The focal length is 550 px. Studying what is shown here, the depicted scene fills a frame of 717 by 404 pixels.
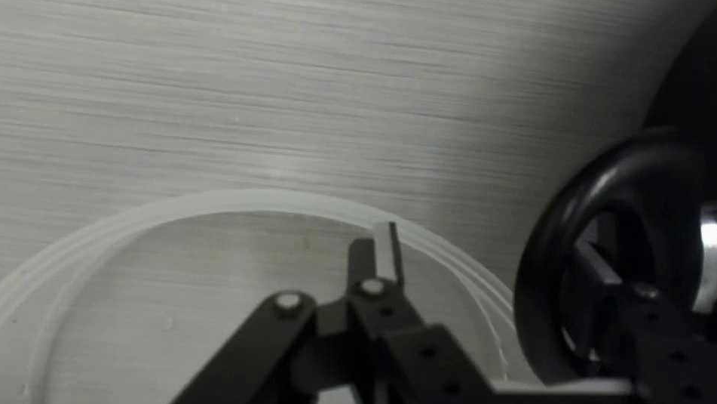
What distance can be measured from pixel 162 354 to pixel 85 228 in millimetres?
71

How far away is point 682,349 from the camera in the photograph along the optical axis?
9.6cm

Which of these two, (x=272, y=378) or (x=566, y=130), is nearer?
(x=272, y=378)

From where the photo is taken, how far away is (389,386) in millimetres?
99

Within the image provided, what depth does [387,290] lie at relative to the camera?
0.415 ft

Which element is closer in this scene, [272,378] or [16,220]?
[272,378]

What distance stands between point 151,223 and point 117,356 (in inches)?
2.84

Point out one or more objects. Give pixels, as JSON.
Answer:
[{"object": "side handle", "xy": [537, 287]}]

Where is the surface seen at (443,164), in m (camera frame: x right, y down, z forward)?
(0.039, -0.017, 0.249)

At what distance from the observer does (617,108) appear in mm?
245

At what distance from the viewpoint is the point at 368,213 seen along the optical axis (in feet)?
0.833

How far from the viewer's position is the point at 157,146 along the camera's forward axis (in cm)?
24.1

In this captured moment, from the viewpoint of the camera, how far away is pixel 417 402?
0.084 m

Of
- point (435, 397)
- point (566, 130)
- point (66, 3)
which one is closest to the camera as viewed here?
point (435, 397)

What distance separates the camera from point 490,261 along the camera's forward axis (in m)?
0.265

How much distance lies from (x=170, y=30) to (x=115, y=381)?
171 millimetres

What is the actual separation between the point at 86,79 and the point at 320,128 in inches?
3.89

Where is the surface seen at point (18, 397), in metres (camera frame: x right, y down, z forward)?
(-0.166, 0.095, 0.274)
